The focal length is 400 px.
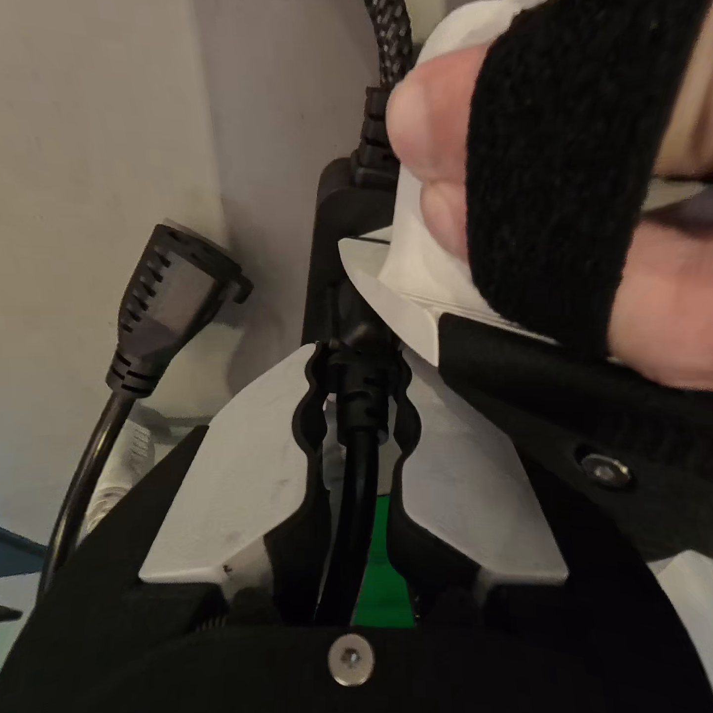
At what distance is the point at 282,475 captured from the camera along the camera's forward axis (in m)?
0.08

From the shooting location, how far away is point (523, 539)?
0.07 meters

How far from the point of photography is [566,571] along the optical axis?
6.1 centimetres

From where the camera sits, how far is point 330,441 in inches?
5.27

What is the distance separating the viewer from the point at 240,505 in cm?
7.3

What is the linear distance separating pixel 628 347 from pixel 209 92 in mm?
127

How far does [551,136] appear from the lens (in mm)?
47

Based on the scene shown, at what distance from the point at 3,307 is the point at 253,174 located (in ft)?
0.40

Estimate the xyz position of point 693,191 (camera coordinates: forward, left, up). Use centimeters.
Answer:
(5.0, -4.2, 2.0)

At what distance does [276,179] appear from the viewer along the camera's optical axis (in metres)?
0.14

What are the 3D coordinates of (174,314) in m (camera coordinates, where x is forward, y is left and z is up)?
(0.138, 0.062, 0.014)

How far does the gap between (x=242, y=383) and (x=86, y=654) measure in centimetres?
15.6

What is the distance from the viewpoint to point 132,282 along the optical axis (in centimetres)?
13.7

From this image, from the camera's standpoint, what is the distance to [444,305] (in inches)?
3.18

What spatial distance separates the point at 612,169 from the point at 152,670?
0.08 metres

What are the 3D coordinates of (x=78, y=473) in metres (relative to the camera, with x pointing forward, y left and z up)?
(0.135, 0.095, -0.041)
